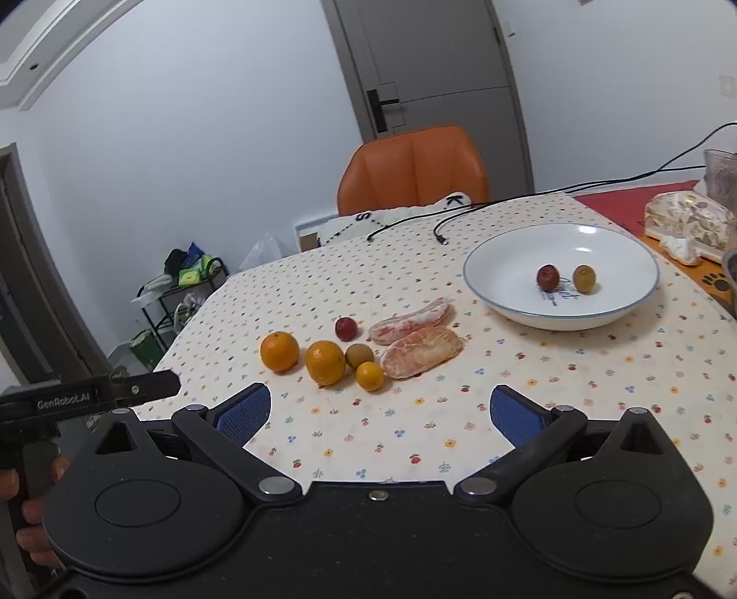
farther object (the spot at x=449, y=74 | the yellowish fruit at x=584, y=279): the spot at x=449, y=74
estimated depth of the brownish round fruit at x=360, y=355: 0.30 meters
the white blue-rimmed bowl at x=505, y=257 camera distance: 0.38 meters
the spot at x=97, y=296 z-depth: 2.04 meters
the spot at x=492, y=29 or the reddish fruit at x=547, y=277 nearer camera: the reddish fruit at x=547, y=277
camera-to-spot at x=637, y=419 distance: 0.07 meters
depth offset the spot at x=563, y=155 relative to the spot at x=394, y=170: 0.28 meters
